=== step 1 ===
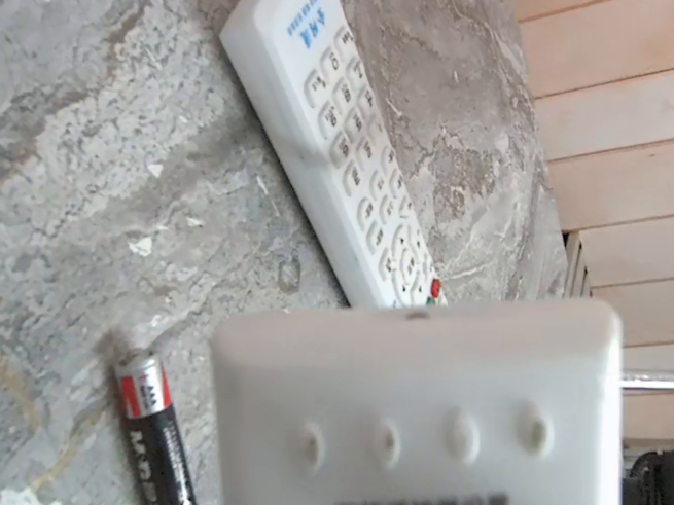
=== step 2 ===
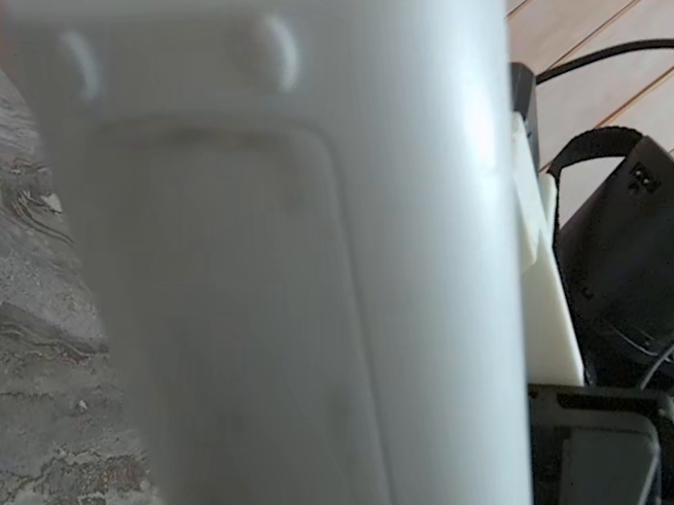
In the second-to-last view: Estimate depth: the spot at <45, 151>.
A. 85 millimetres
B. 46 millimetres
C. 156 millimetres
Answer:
C
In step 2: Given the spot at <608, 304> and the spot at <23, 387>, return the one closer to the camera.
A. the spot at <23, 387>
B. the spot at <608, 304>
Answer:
B
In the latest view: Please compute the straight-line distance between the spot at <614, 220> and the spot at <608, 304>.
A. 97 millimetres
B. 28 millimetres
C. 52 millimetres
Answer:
B
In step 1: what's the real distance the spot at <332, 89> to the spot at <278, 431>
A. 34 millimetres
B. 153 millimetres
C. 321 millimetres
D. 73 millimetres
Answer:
B
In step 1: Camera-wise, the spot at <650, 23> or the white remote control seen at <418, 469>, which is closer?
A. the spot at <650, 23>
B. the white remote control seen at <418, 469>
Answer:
B
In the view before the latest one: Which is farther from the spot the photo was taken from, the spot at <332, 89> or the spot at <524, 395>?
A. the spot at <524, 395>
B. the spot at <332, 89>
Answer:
B
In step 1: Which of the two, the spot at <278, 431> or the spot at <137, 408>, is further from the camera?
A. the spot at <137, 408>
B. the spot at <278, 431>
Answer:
A
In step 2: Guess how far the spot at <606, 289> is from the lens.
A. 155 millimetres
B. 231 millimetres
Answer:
B
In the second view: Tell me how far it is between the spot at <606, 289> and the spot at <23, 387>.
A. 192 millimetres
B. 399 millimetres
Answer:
B
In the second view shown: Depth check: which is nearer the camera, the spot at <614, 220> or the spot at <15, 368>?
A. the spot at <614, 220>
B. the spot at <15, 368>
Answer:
A
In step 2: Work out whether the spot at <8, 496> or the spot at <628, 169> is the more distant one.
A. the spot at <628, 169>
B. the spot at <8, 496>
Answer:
B
